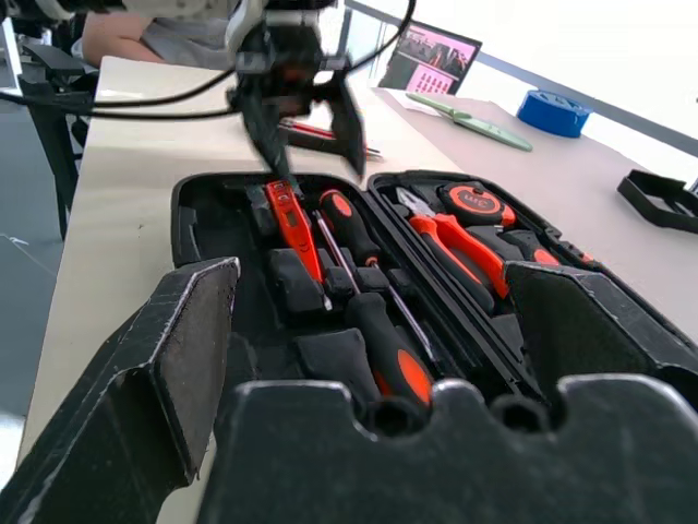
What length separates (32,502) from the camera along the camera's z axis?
4.7 centimetres

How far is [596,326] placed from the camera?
0.068 meters

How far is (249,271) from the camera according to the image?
0.888ft

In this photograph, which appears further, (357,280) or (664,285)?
(664,285)

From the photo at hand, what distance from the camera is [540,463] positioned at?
0.142 feet

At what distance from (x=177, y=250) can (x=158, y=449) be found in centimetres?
19.7

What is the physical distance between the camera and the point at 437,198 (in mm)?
384

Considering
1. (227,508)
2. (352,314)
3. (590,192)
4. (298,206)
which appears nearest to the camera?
(227,508)

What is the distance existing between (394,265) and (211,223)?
129 millimetres

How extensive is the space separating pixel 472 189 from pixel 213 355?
358 millimetres

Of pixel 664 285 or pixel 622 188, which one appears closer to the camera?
pixel 664 285

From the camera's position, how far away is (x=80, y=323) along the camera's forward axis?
0.746 ft

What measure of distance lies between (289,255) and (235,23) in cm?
15.9

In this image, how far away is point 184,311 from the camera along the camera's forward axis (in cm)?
6.9

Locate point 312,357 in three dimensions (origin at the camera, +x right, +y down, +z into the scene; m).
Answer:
(-0.014, 0.047, 0.206)

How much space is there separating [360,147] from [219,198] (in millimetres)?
112

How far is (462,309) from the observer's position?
0.828ft

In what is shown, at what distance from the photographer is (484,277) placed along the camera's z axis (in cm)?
29.5

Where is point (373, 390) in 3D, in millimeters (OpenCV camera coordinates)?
(14, 60, 196)

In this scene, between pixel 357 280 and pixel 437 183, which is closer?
pixel 357 280

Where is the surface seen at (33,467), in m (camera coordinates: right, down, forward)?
(-0.037, 0.025, 0.051)

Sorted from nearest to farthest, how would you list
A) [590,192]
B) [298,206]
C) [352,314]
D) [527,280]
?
[527,280] → [352,314] → [298,206] → [590,192]

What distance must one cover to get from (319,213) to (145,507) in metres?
0.266
